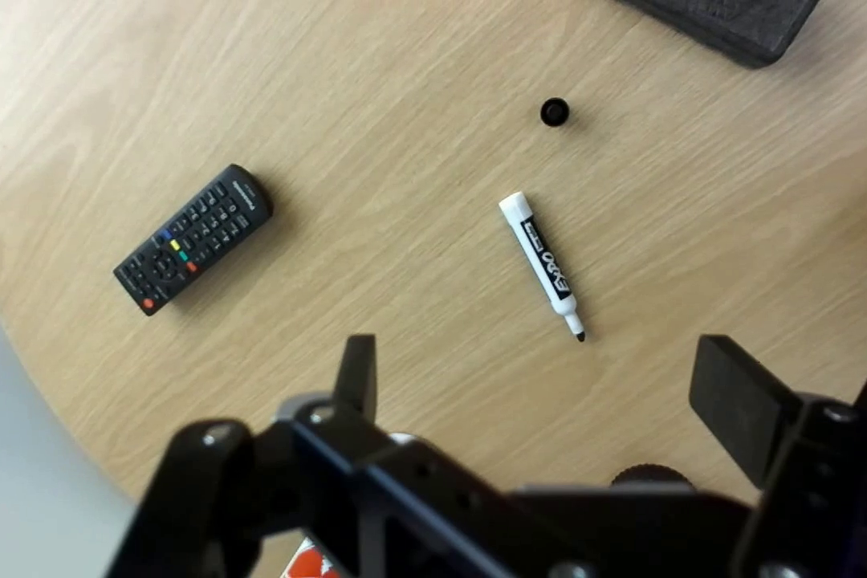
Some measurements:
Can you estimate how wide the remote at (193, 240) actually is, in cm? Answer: 5.0 centimeters.
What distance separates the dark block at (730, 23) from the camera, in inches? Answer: 13.4 inches.
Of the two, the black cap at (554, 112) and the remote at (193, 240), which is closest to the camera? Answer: The black cap.
